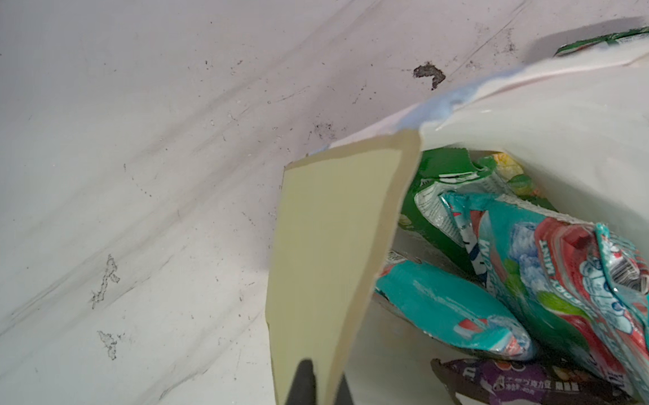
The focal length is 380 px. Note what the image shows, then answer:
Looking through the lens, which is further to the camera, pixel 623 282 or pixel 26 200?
pixel 26 200

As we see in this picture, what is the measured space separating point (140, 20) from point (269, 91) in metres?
0.161

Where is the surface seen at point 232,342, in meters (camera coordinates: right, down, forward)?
(-0.086, 0.120, 0.367)

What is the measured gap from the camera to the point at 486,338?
0.221 meters

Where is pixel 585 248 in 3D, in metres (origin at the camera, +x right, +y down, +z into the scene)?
(0.120, 0.019, 0.179)

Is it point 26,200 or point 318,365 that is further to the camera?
point 26,200

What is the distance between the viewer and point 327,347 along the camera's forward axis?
8.9cm

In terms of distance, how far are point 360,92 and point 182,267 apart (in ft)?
0.782

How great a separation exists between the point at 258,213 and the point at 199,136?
0.315 feet

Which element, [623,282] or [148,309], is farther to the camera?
[148,309]

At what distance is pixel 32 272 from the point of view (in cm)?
37.6

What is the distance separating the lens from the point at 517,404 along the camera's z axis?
0.756 feet

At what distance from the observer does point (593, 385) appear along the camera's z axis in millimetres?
227

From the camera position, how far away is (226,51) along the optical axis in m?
0.389

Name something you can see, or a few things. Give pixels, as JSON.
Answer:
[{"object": "paper bag", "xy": [329, 244]}]

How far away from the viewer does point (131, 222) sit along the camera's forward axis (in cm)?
37.8

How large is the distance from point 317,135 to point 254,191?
0.082 meters

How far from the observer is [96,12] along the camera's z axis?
0.396 metres
